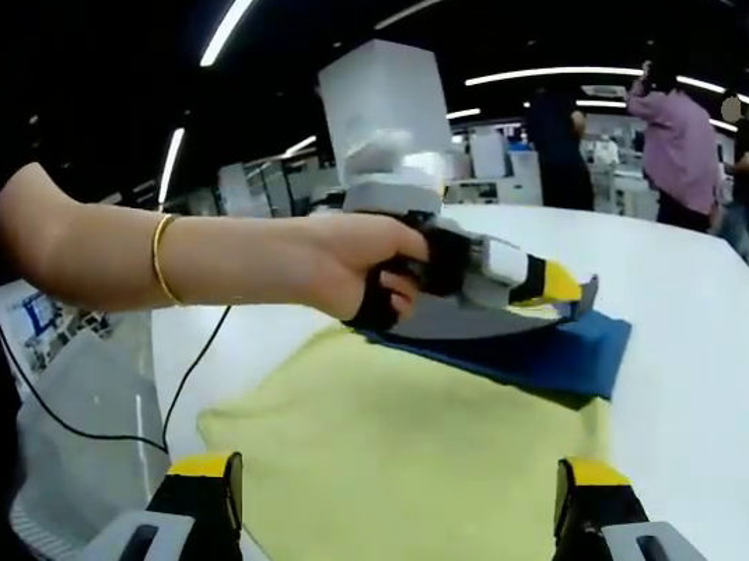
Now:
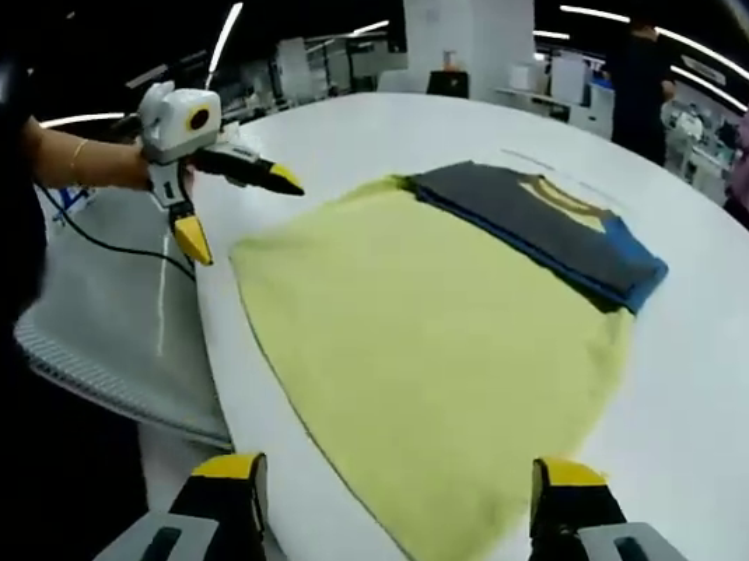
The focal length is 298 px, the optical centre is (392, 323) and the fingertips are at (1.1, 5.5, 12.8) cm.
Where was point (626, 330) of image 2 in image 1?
[604, 418]
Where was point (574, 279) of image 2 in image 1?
[539, 386]
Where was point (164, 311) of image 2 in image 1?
[146, 494]
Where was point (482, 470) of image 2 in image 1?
out of view
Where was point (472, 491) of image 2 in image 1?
out of view
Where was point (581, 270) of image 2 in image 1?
[544, 373]
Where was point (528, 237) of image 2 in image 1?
[485, 357]
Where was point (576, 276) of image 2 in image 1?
[540, 382]
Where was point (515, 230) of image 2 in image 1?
[471, 353]
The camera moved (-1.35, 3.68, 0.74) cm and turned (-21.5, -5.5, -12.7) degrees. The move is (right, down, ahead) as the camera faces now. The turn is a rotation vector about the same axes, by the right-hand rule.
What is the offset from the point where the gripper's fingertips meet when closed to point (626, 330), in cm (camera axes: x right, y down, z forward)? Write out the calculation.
Match in image 1: (604, 418)
Lens distortion: too large to triangulate
Estimated depth: about 18.4 cm
Right of the camera: about 18.6 cm
Down from the camera: about 0.6 cm
Offset = (right, down, depth) - fingertips = (18.6, 0.6, 18.4) - (1.1, 5.5, 12.8) = (17.5, -4.9, 5.6) cm
Between the fingers? no
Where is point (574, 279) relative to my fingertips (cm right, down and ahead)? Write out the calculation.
Match in image 1: (539, 386)
Lens distortion: too large to triangulate
Estimated depth: about 22.8 cm
Right of the camera: about 16.2 cm
Down from the camera: about -3.9 cm
Offset = (right, down, depth) - fingertips = (16.2, -3.9, 22.8) - (1.1, 5.5, 12.8) = (15.1, -9.4, 10.0) cm
Between the fingers? no
